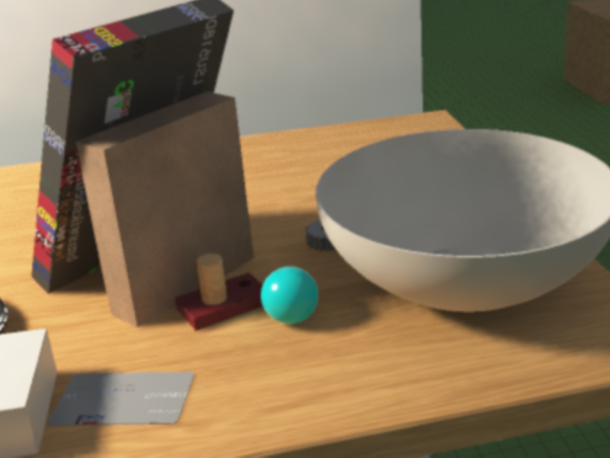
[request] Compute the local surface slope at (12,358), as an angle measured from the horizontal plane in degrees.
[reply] 0°
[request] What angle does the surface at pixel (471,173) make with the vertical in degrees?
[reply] 34°
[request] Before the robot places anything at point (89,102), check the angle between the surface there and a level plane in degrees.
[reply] 64°
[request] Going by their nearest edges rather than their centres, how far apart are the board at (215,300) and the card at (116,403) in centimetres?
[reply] 5 cm
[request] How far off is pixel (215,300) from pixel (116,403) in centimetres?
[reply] 12 cm
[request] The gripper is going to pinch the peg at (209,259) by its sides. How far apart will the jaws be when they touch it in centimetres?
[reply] 2 cm
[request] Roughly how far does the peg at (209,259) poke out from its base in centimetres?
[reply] 3 cm
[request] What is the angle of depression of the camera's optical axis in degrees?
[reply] 27°
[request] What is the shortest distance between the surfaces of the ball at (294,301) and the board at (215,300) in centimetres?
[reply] 1 cm
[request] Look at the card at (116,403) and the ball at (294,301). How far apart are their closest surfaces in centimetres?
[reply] 7 cm
